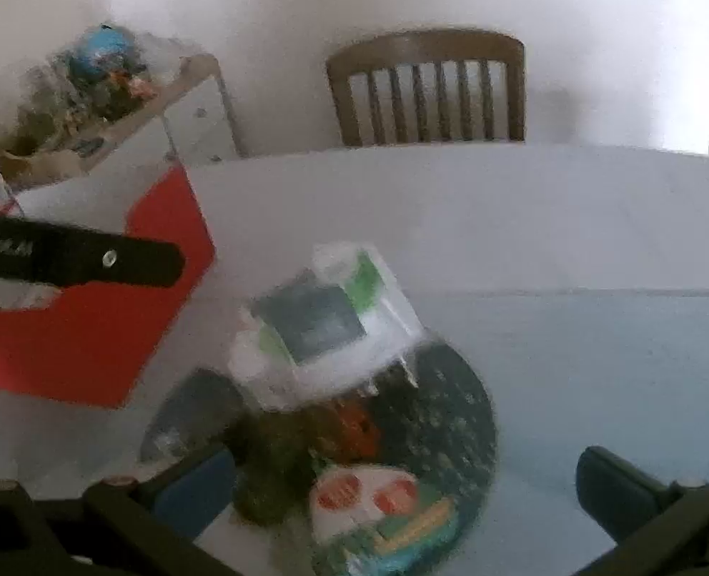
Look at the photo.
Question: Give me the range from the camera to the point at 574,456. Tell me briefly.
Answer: 28 centimeters from the camera.

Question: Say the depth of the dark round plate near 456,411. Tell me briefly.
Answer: Approximately 32 centimeters.

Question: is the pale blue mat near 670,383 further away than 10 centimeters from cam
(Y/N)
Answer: Y

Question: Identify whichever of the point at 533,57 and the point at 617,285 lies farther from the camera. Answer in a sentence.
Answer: The point at 533,57 is further away.

